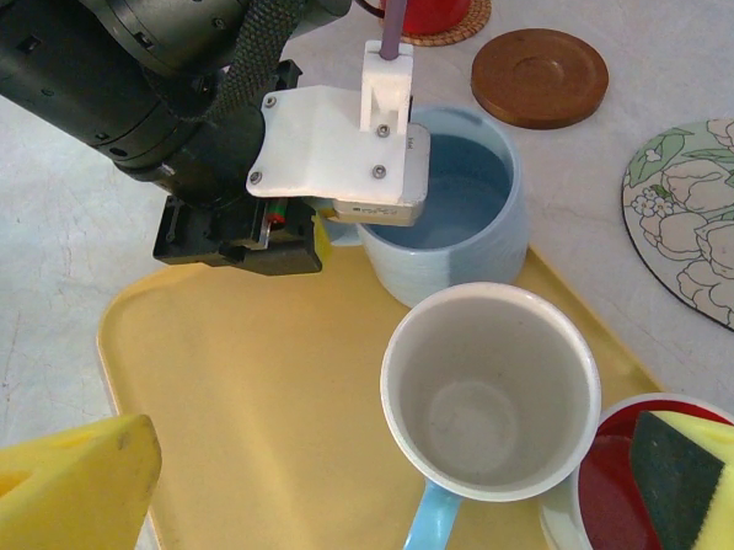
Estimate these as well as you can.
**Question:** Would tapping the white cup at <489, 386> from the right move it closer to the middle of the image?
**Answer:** yes

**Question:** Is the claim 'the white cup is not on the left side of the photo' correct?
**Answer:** yes

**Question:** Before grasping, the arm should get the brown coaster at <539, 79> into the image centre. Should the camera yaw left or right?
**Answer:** right

